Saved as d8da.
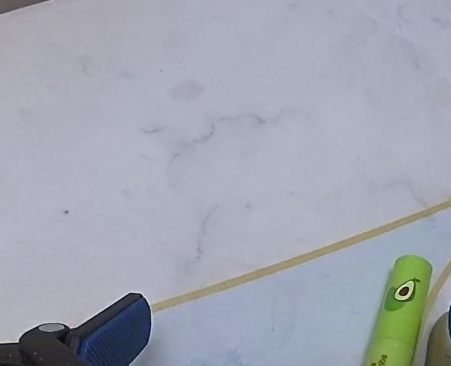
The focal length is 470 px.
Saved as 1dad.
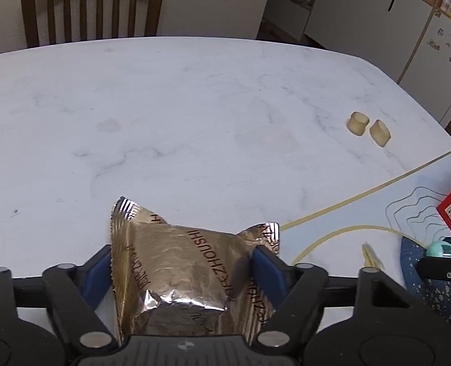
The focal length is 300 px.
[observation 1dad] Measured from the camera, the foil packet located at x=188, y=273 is 124 mm away.
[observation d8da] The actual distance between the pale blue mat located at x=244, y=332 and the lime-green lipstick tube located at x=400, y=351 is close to 61 mm.
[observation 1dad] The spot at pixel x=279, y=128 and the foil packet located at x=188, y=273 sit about 207 mm from each other.
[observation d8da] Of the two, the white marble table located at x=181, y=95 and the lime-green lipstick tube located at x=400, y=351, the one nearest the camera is the lime-green lipstick tube.
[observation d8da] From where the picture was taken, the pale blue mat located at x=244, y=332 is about 179 mm away.
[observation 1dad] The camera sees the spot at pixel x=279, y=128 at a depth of 296 mm.
